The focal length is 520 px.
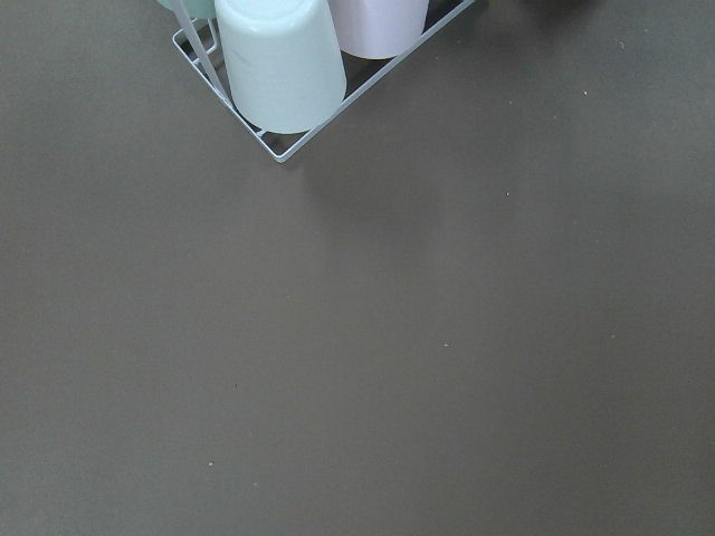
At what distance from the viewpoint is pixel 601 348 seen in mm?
422

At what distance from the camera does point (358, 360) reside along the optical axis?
41.4cm

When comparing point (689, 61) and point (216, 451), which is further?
point (689, 61)

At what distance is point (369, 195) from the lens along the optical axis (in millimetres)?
426

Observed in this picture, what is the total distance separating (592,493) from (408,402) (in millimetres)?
163

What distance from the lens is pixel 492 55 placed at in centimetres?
44.1

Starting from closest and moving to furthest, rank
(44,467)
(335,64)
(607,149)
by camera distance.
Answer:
1. (335,64)
2. (44,467)
3. (607,149)

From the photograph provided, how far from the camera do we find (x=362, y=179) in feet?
1.40

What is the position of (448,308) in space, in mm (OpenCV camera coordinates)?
(73, 30, 420)

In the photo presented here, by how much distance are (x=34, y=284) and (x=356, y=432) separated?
281 mm

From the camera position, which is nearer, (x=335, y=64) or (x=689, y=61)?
(x=335, y=64)

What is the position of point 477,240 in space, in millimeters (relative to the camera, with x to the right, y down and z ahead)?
(98, -25, 426)

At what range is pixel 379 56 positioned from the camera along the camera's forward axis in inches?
13.54

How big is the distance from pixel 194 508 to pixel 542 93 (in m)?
0.44

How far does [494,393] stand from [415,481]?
0.09 m

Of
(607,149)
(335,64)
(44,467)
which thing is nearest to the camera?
(335,64)

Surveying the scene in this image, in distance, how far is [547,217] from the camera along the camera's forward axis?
43.0 cm

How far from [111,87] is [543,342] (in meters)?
0.41

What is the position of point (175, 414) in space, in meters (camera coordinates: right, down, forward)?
(-0.142, 0.112, 0.406)

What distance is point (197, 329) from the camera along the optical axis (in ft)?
1.35

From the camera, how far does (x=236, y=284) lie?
41.6cm

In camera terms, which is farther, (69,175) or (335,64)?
(69,175)

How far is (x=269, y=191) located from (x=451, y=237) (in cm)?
15.3
